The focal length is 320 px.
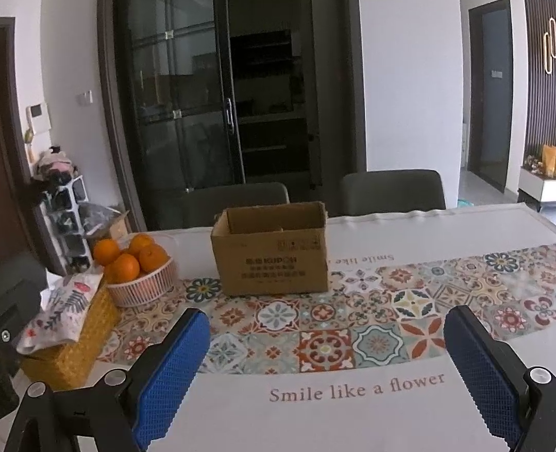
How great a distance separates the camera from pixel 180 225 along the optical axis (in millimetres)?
2119

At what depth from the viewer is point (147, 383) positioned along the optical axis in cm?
7.6

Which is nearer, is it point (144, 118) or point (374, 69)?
point (374, 69)

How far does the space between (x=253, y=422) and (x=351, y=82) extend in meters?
1.660

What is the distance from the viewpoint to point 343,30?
1.583m

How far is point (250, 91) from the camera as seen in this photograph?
3.570m

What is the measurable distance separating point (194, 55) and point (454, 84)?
151.1 centimetres

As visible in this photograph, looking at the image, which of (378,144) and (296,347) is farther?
(378,144)

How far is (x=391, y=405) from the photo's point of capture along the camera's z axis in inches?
15.26

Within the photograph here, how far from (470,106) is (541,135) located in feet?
3.974

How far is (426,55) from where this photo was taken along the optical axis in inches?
55.22

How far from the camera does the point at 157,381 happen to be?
3.12 inches

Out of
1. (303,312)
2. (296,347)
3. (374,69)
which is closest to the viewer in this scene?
(296,347)

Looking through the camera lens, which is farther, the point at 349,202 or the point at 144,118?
the point at 144,118

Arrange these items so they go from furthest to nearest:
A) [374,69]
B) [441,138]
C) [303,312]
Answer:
[441,138] > [374,69] > [303,312]

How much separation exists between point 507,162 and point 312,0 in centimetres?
252.4

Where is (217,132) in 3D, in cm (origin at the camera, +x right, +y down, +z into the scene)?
(-37.0, -55.0, 182.2)

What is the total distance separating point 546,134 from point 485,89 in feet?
3.687

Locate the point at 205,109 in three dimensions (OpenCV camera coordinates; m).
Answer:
(-0.447, -0.682, 1.767)

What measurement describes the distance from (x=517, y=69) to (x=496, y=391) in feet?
10.737

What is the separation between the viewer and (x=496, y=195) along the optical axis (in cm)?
272.3

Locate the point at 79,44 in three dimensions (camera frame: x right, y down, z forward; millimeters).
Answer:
(-1348, -1145, 1517)

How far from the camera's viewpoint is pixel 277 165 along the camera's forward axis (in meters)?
3.663
